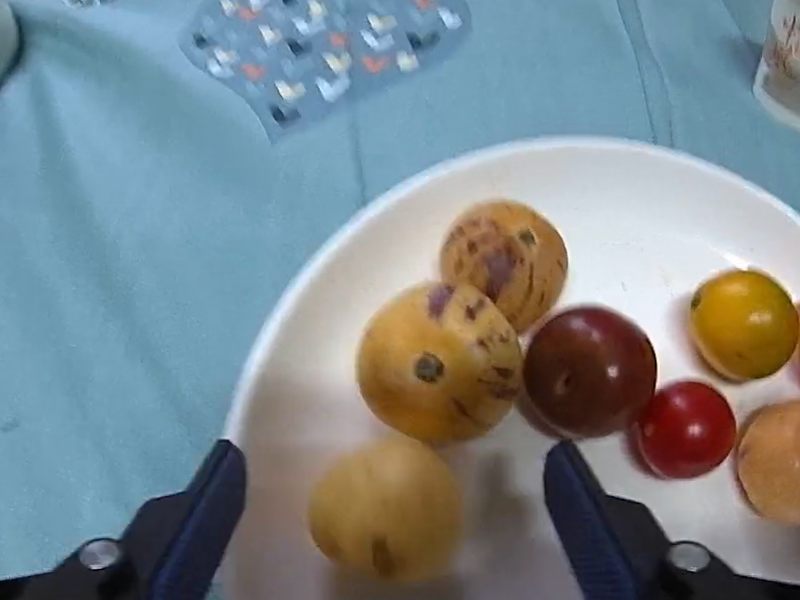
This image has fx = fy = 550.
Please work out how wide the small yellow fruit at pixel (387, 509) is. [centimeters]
Somewhere near 3.8 cm.
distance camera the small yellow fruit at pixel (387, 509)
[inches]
Estimated at 4.7 in.
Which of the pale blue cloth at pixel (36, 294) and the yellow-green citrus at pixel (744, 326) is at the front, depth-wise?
The closer one is the yellow-green citrus.
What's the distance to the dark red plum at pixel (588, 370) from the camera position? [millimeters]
Estimated at 141 mm.
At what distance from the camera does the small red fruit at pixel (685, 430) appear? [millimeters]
Estimated at 140 mm.
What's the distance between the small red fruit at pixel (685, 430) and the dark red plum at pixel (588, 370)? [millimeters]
Close to 37 mm.
